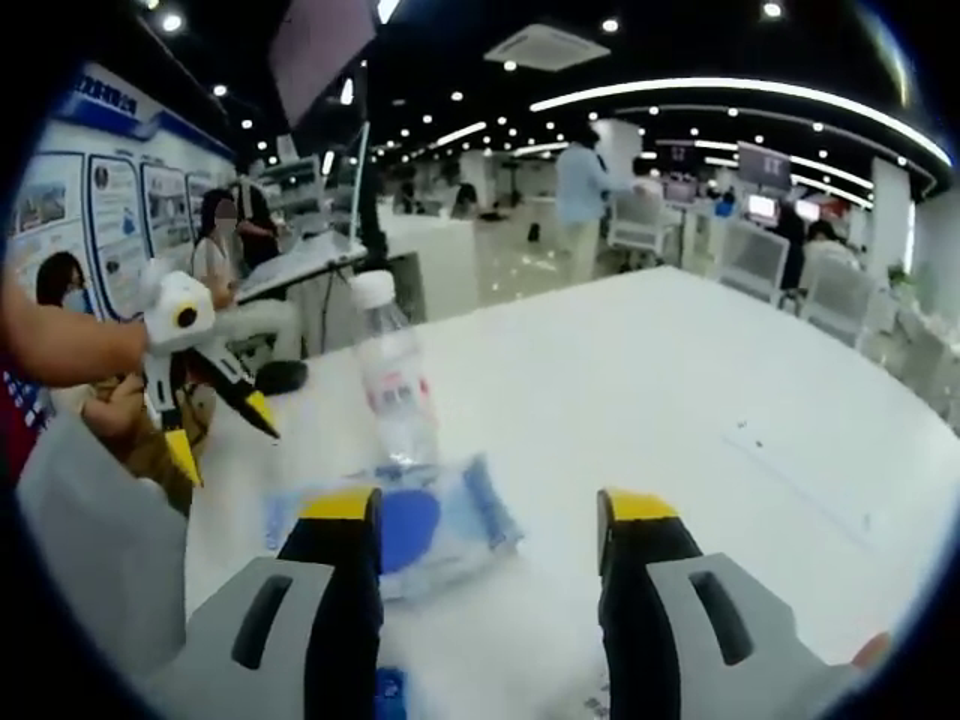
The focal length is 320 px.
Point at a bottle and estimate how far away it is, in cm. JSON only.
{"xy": [387, 348], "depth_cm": 23.1}
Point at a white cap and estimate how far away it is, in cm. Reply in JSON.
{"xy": [375, 291], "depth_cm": 21.9}
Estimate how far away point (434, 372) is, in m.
0.426
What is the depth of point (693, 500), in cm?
21.5
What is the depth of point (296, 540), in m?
0.066
